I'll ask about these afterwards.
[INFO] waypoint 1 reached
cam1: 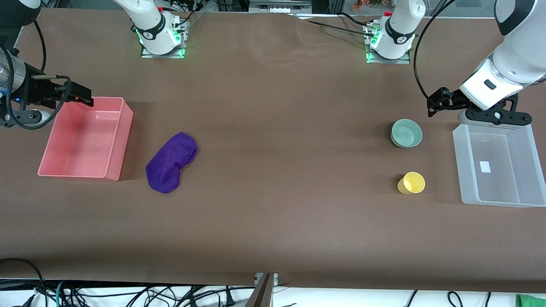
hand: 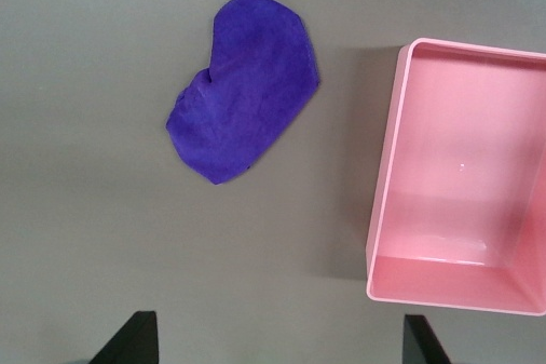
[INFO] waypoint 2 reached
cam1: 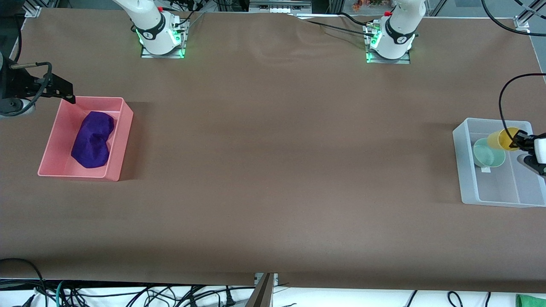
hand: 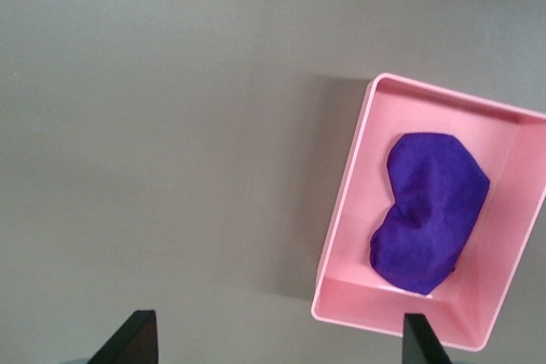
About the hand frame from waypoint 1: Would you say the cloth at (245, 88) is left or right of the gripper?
Left
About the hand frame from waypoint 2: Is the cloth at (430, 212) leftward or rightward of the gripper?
Right
